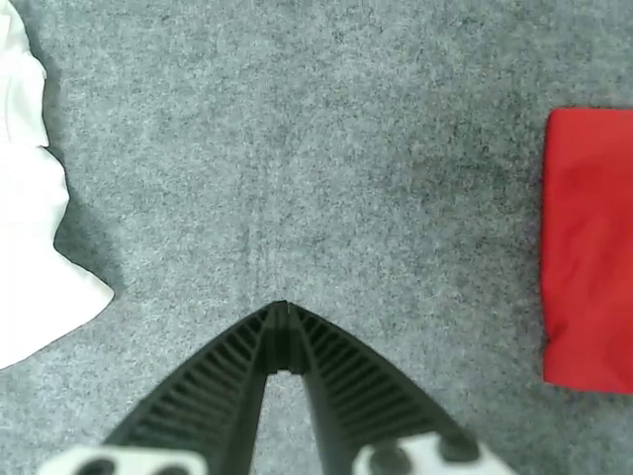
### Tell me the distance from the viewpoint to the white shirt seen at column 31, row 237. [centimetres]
24.4 cm

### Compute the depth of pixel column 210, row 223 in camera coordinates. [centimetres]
26.4 cm

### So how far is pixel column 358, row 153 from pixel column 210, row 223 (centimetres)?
9.6 cm

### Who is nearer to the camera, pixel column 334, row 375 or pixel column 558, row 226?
pixel column 334, row 375

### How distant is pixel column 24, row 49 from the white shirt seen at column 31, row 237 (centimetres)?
11.1 cm

